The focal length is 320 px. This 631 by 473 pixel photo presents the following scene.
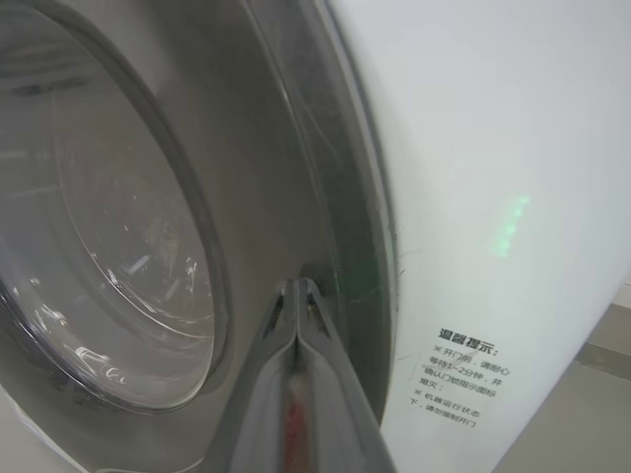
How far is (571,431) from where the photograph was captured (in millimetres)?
623

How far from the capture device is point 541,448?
0.588 meters

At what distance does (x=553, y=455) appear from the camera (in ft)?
1.886

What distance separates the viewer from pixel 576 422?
2.099 ft

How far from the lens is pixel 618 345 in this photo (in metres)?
0.833
